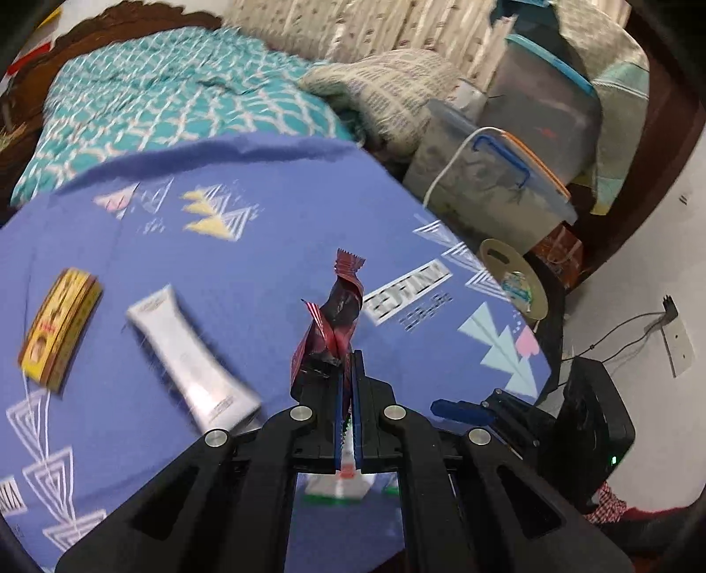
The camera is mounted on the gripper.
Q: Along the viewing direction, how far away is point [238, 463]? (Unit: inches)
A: 2.4 in
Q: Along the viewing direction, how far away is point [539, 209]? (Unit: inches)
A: 19.5 in
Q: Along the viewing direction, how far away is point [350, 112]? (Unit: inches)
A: 27.3 in
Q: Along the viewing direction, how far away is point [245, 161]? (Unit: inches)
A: 16.4 in
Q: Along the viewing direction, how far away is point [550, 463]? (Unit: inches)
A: 4.9 in
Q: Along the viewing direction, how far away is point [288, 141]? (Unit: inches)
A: 17.9 in
